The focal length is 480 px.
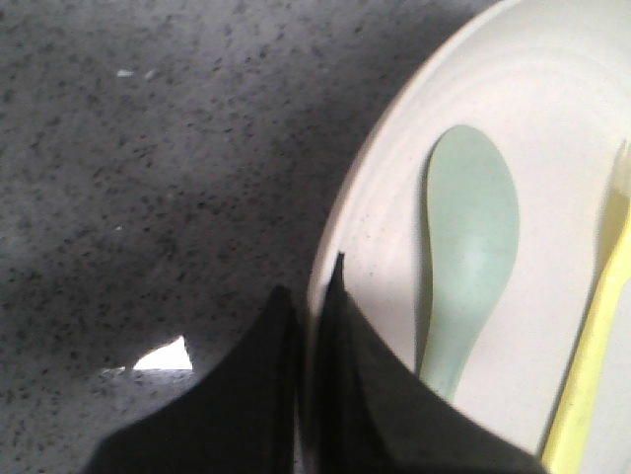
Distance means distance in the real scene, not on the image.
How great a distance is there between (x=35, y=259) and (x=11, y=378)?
38 millimetres

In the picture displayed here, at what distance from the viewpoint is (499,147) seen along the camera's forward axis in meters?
0.186

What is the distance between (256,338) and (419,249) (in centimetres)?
9.2

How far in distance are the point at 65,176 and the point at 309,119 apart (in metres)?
0.091

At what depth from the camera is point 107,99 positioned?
16.5 centimetres

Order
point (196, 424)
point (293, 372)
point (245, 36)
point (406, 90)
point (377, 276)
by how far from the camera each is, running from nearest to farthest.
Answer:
point (196, 424) → point (293, 372) → point (406, 90) → point (377, 276) → point (245, 36)

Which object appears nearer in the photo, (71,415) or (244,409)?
(244,409)

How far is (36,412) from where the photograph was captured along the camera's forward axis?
0.155 metres

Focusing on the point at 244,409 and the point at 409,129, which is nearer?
the point at 244,409

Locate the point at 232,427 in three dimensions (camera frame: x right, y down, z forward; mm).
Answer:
(-11, 27, 62)

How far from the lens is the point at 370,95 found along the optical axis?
0.208 m

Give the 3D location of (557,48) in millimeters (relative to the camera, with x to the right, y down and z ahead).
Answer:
(90, -62, 182)

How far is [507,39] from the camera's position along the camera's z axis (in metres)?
0.169

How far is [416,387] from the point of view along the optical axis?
76 millimetres

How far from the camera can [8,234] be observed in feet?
0.500

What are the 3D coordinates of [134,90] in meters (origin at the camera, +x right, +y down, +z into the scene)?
(-0.063, -0.043, 0.168)

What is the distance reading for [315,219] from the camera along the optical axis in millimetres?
196

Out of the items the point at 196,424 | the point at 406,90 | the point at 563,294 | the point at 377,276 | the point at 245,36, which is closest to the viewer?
the point at 196,424

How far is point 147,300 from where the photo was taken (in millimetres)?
169

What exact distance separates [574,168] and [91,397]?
20.4 centimetres

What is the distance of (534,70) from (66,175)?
17.1cm

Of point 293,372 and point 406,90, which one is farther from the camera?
point 406,90

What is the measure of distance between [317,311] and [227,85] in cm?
10.5
